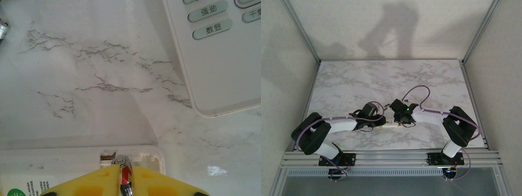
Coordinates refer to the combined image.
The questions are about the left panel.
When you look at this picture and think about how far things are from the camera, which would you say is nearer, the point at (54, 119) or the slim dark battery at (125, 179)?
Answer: The slim dark battery at (125, 179)
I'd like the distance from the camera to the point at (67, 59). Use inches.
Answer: 4.4 inches
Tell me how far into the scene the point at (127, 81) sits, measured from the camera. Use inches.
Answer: 4.2 inches
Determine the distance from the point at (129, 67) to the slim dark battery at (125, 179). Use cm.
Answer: 6.2 centimeters
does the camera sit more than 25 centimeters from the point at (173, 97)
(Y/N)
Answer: N
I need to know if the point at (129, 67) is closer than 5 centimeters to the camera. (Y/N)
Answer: N
